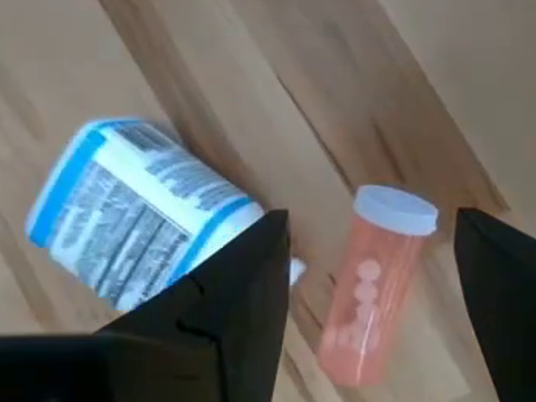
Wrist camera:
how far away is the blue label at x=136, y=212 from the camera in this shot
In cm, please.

15.4 cm

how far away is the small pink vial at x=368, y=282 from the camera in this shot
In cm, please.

16.9 cm

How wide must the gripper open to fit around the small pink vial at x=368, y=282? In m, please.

0.024 m

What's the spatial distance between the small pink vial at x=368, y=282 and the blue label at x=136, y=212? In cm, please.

7.8 cm

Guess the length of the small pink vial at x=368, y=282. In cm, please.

7.1 cm

